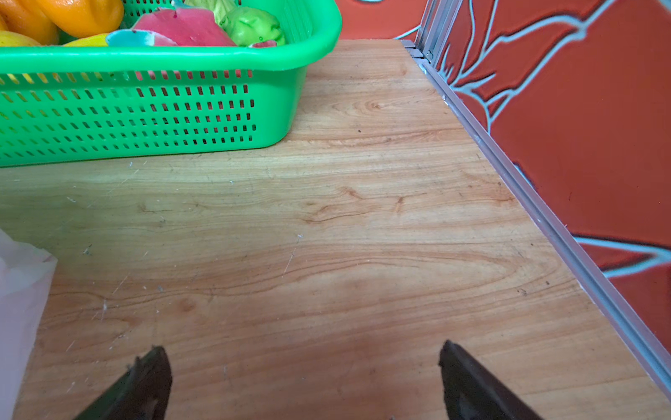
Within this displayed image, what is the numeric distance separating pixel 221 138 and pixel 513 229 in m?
0.24

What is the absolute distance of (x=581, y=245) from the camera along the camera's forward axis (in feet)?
0.99

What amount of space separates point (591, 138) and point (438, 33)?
26.4cm

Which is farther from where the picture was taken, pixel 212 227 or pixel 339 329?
pixel 212 227

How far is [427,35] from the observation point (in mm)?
449

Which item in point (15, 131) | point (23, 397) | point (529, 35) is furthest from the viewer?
point (529, 35)

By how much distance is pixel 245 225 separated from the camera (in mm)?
201

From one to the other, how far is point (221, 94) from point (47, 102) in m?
0.11

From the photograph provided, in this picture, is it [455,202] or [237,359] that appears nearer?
[237,359]

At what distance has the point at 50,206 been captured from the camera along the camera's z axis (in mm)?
184

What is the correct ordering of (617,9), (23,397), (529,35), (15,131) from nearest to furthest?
(23,397) → (15,131) → (617,9) → (529,35)

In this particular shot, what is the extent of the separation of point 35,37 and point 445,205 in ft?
1.40

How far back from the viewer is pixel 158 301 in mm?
162

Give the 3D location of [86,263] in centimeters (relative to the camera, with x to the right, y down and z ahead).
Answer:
(-16.0, 3.3, 16.6)

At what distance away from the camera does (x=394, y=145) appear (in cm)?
27.7

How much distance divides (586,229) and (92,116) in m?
0.43

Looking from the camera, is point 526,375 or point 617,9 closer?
point 526,375

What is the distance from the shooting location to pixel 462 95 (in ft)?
1.41

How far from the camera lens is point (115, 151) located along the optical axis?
207 mm

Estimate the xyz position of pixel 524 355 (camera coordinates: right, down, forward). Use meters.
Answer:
(0.109, 0.079, 0.182)

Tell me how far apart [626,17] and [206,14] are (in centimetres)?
34.3

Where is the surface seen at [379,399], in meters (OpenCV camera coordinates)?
(0.022, 0.092, 0.155)

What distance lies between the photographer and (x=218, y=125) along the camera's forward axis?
0.21 meters
